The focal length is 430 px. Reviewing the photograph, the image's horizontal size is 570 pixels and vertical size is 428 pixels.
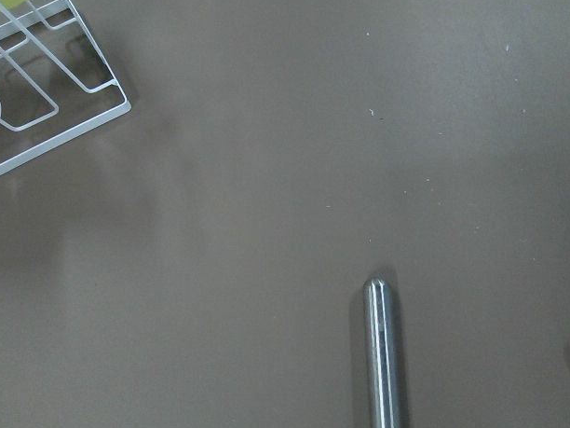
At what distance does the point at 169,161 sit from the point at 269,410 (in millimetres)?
230

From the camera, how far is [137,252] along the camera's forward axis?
0.374 m

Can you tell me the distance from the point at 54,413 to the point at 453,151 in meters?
0.412

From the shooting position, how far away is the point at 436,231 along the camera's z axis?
1.292 feet

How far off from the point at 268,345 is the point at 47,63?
33.0 centimetres

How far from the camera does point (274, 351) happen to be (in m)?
0.362

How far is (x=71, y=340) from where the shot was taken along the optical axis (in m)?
0.355

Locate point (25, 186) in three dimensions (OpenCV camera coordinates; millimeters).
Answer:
(-228, -25, 382)

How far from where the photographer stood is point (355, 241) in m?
0.387

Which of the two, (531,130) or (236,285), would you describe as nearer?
(236,285)

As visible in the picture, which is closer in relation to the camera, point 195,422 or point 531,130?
point 195,422

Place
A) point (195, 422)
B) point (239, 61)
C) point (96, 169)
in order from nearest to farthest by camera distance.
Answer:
point (195, 422)
point (96, 169)
point (239, 61)

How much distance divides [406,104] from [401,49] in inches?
2.37

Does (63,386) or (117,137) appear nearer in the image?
(63,386)

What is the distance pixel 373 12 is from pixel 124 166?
0.290 m

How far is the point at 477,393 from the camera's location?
0.364 m

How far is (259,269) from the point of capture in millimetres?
377

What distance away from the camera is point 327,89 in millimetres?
420

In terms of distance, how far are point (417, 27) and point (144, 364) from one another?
41.0 cm

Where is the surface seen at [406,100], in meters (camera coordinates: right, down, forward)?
(0.119, -0.111, 0.422)

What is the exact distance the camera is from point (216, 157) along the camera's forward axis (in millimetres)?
398

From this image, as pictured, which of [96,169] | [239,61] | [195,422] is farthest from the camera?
[239,61]

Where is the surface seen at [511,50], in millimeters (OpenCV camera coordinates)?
(233, -167, 442)
